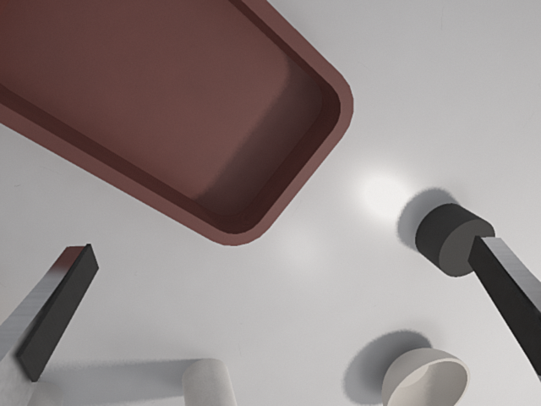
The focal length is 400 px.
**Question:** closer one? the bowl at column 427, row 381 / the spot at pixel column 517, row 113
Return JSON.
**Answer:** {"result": "spot at pixel column 517, row 113"}

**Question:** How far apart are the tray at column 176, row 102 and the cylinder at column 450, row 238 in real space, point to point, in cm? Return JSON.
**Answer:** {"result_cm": 20.5}

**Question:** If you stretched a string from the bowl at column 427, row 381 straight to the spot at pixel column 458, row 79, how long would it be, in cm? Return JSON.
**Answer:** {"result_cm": 27.6}

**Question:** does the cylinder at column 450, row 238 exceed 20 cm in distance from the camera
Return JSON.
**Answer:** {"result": true}

